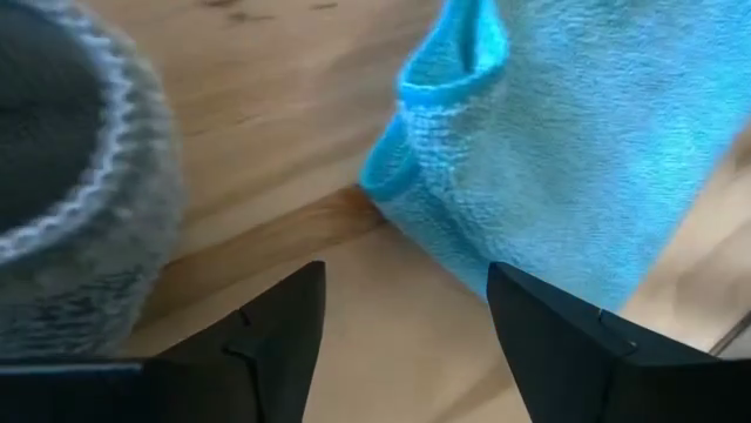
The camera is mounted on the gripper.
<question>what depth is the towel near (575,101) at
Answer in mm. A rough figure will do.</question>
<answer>Approximately 131 mm</answer>
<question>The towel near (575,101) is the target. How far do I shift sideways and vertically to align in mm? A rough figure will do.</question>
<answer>Right 58 mm, then up 48 mm</answer>
